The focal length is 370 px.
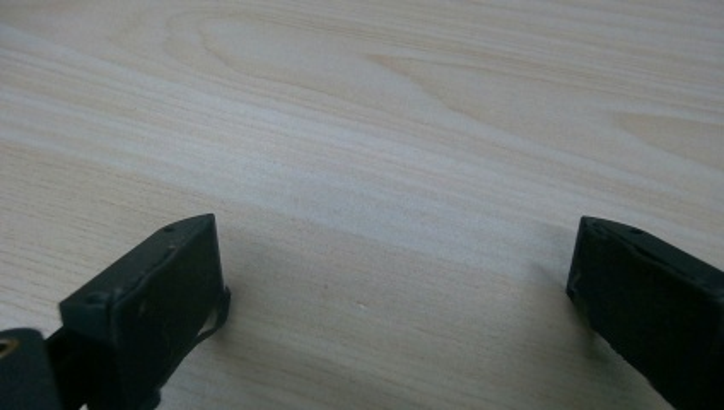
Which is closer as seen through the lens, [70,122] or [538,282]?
[538,282]

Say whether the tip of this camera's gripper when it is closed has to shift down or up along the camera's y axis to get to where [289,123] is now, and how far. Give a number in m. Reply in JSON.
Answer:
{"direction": "up", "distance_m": 0.033}

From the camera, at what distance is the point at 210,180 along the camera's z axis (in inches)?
4.48

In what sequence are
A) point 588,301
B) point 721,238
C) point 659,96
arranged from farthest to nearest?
point 659,96, point 721,238, point 588,301

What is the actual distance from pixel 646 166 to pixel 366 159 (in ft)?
0.29

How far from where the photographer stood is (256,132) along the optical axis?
122mm

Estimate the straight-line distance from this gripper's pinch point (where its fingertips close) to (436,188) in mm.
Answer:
18

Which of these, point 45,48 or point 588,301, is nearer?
point 588,301

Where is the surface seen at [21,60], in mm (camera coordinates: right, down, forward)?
(-126, -53, 137)

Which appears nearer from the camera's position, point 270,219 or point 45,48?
point 270,219

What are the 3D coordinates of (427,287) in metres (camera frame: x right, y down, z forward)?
(0.018, 0.022, 0.099)

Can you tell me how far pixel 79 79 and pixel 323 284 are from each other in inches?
4.63

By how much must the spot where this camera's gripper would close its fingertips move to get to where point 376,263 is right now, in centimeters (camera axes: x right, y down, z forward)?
(-0.5, 1.0, -1.0)

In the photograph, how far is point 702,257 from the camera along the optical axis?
10.3 centimetres

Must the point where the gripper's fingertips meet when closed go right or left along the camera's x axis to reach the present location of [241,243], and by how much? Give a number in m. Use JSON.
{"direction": "left", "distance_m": 0.043}

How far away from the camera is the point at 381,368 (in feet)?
0.30

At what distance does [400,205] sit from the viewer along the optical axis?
0.361ft

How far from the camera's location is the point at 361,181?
0.11 m

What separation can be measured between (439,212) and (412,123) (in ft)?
0.11

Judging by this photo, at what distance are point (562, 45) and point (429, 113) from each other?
0.206 ft

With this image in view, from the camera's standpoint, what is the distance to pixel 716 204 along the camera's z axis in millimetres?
110

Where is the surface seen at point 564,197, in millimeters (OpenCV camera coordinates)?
(61, -2, 111)

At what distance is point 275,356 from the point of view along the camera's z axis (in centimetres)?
9.2

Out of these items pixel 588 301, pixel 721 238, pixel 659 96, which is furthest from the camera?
pixel 659 96

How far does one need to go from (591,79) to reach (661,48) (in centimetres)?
3.4

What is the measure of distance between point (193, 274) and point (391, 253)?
0.05 m

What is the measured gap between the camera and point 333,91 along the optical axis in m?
0.13
